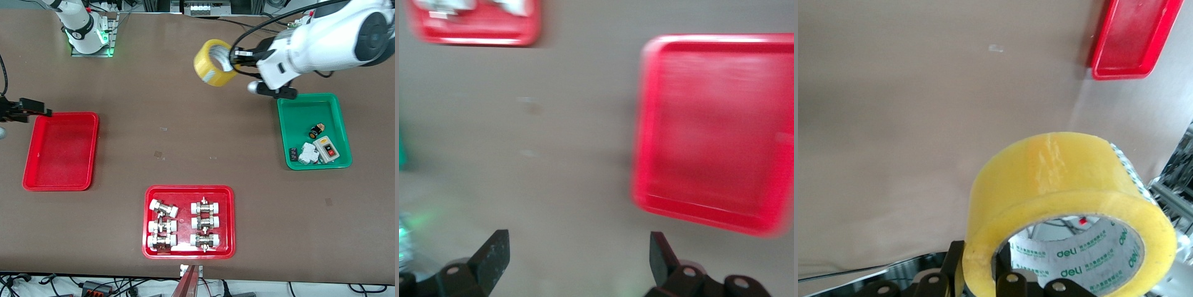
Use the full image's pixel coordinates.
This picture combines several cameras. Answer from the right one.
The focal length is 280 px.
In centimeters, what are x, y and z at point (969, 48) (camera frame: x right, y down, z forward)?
(-5.2, -20.2, 56.1)

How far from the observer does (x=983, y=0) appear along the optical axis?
1.725 ft

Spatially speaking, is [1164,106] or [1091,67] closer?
[1091,67]

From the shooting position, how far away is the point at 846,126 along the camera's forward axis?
523mm

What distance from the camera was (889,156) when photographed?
60.1 cm

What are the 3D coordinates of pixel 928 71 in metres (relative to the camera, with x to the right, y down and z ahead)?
(-0.131, -0.150, 0.545)

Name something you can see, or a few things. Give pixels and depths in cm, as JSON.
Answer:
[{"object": "tape", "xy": [1054, 192], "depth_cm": 11.4}]

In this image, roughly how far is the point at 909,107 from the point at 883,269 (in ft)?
1.61

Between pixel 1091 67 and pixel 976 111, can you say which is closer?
pixel 976 111

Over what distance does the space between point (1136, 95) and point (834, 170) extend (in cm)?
91.1

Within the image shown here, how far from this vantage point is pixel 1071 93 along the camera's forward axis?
2.543 feet

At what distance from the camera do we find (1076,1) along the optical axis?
0.62 metres

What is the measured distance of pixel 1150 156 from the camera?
124.5 cm

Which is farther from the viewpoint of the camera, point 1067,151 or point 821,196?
point 821,196

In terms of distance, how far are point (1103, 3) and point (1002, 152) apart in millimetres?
671

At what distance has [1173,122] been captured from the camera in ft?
3.84

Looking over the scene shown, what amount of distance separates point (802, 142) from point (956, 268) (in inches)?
19.53

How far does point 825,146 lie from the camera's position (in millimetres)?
522
